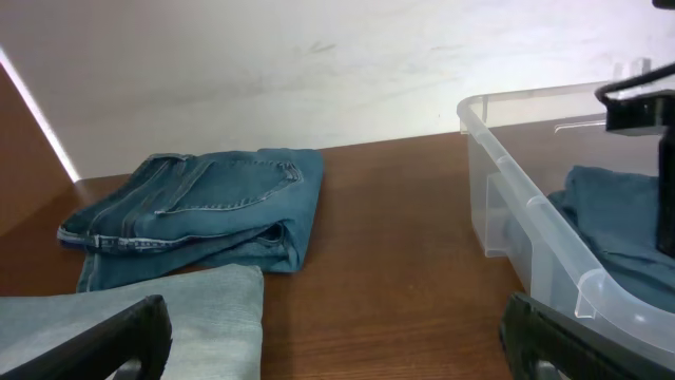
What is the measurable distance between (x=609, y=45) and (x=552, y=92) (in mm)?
335

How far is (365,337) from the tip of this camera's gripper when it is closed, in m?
0.205

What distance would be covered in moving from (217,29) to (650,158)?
0.589 m

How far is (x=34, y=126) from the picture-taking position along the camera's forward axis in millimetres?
586

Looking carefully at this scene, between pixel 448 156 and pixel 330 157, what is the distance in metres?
0.194

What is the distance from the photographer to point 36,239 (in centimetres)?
49.2

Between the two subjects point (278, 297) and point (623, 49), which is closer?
point (278, 297)

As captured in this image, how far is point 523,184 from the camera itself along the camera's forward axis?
206 mm

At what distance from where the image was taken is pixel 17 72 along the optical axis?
0.563m

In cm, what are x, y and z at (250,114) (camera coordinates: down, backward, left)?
(-13.4, -60.1, 15.5)

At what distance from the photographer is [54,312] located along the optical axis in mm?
287

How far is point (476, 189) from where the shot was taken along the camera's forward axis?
0.332 meters

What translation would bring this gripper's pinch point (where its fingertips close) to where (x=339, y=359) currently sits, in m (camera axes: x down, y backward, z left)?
(0.097, -0.170, -0.001)

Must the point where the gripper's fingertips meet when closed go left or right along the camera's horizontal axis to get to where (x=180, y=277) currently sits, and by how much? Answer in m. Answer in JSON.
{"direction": "left", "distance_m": 0.142}

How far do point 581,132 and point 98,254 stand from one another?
1.766 ft

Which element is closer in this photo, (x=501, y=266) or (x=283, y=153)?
(x=501, y=266)

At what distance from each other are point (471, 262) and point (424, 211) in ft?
0.327

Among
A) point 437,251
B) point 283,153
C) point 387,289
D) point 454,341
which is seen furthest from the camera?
point 283,153

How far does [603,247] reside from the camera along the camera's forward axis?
0.791ft

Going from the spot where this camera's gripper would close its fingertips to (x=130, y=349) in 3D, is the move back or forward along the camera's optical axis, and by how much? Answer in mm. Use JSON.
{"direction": "back", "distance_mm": 18}

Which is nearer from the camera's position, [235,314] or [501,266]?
[235,314]

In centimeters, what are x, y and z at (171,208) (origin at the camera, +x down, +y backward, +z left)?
(2.0, -39.1, 19.2)

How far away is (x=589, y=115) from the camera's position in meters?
0.338

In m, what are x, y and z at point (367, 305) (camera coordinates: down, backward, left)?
(0.103, -0.307, -0.026)

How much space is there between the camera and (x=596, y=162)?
35.9 centimetres

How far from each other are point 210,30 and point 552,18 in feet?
1.740

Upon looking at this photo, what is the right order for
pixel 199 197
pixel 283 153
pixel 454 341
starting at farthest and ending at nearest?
pixel 283 153, pixel 199 197, pixel 454 341
